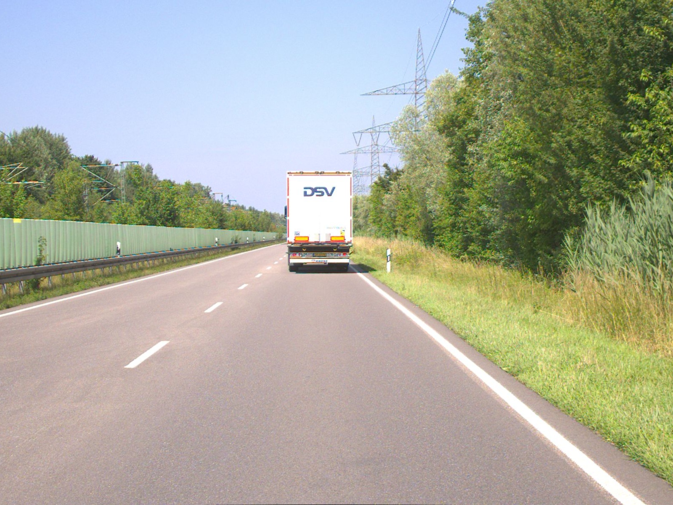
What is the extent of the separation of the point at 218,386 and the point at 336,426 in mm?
3470

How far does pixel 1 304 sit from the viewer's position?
29.5 meters

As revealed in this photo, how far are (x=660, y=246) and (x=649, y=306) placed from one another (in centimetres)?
82

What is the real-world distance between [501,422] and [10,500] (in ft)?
15.1

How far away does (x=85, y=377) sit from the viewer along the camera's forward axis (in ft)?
49.4

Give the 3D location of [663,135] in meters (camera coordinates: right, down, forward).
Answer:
(6.95, -2.48, 30.74)

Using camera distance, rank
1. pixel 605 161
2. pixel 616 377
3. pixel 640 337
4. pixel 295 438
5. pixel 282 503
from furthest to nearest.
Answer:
pixel 605 161
pixel 640 337
pixel 616 377
pixel 295 438
pixel 282 503

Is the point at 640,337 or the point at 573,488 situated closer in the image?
the point at 573,488

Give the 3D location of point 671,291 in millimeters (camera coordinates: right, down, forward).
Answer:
(4161, 487, 17980)

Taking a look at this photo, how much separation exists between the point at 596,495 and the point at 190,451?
2.97 m

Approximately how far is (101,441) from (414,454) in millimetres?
2292

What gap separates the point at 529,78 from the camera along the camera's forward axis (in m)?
40.3

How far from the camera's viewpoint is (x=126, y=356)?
17563mm

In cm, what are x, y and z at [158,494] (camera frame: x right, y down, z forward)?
(-102, 138, 828)

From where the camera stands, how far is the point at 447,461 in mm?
9594

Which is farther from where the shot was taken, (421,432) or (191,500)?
(421,432)

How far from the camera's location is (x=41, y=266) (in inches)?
1386

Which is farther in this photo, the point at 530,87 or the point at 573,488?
the point at 530,87

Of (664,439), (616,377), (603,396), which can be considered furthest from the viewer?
(616,377)

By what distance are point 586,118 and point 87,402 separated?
84.0ft

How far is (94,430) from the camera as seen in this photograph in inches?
432

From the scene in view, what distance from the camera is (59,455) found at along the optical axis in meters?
9.79

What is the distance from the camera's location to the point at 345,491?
27.7 ft
